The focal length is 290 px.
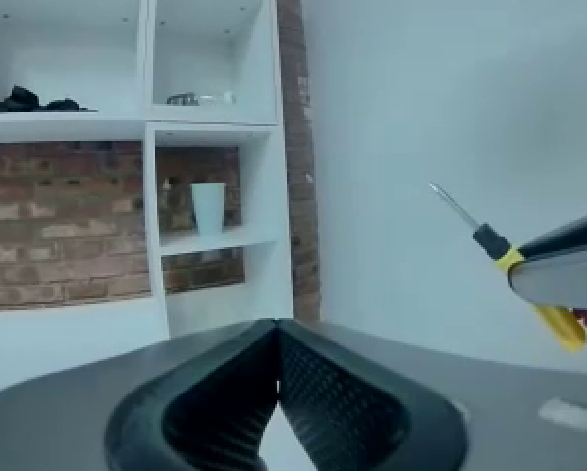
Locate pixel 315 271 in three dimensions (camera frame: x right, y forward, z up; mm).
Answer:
(87, 1207, -148)

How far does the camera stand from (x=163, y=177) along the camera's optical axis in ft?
2.784

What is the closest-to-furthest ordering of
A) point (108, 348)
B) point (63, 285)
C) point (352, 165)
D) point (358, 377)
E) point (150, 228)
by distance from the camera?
point (358, 377)
point (150, 228)
point (108, 348)
point (63, 285)
point (352, 165)

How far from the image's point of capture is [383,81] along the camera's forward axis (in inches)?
31.72

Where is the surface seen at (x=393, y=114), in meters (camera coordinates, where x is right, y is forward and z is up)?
(0.302, 0.807, 0.353)

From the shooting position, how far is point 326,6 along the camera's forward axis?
921 millimetres

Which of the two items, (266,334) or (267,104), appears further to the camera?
(267,104)

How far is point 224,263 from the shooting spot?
3.253 ft

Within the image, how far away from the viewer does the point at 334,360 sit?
84 mm

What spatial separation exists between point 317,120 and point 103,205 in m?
0.812

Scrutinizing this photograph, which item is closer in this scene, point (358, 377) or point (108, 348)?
point (358, 377)

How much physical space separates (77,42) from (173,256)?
0.694 metres

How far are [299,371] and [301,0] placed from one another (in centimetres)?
139.8

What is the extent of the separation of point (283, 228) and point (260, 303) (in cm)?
26.6

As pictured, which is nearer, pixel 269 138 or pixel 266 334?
pixel 266 334

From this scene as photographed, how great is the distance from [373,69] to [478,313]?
30.38 inches

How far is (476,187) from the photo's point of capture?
0.655 metres

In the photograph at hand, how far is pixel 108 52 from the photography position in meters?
0.639

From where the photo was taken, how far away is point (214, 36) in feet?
2.502

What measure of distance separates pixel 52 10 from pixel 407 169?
3.499ft

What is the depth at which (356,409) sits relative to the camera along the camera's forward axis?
7.7 centimetres

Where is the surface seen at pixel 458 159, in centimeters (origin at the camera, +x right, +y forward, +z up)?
(42.0, 67.8, 18.0)

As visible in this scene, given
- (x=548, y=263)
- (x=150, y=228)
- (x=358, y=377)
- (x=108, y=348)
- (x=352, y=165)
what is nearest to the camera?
(x=358, y=377)
